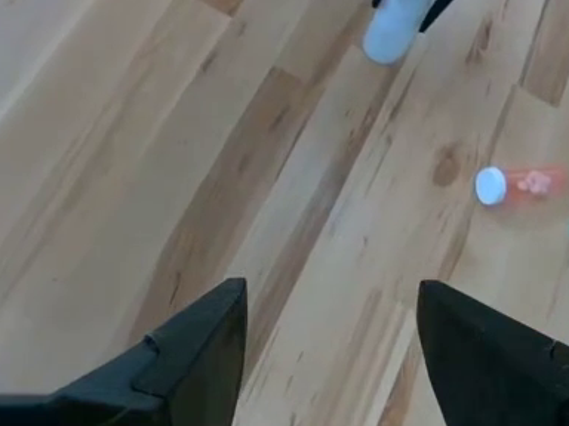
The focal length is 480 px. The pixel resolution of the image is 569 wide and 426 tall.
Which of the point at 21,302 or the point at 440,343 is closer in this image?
the point at 440,343

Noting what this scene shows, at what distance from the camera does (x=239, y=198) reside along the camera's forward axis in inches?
13.05

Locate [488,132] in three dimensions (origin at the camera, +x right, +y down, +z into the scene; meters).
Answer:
(0.161, -0.064, 0.374)

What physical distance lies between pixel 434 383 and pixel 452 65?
0.345 m

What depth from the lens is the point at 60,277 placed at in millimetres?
303

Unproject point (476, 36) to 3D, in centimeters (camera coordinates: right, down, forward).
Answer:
(16.0, -14.8, 39.6)

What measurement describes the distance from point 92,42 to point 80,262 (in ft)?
0.518

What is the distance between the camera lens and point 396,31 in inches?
13.44

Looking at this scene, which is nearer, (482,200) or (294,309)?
(294,309)

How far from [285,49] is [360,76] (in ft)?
0.201

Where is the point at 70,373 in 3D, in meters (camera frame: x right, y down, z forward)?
(-0.129, 0.097, 0.290)

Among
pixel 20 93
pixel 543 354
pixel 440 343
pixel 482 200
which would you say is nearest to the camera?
pixel 543 354

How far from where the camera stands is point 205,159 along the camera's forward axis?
1.100ft

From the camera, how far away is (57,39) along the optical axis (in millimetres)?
342

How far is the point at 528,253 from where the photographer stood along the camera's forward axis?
35.3 centimetres

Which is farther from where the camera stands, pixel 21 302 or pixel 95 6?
pixel 95 6

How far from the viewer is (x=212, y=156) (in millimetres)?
337

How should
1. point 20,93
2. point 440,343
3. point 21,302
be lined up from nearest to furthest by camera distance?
point 440,343 → point 21,302 → point 20,93

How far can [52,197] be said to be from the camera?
12.36 inches

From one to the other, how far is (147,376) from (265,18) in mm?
352

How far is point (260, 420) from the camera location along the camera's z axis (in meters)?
0.299

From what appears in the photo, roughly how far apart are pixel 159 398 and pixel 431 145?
340 mm

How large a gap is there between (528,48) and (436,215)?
17.9 centimetres
